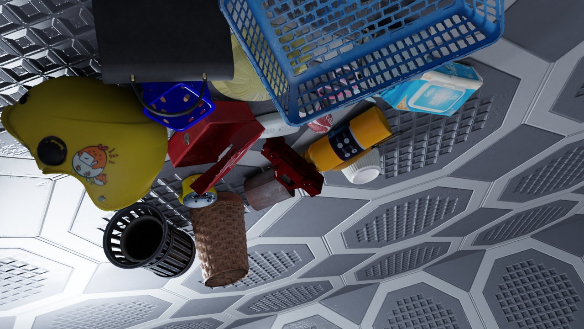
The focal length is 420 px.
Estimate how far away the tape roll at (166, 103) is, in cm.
75.8
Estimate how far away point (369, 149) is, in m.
0.987
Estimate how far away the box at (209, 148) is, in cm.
81.8
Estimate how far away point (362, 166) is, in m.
1.088
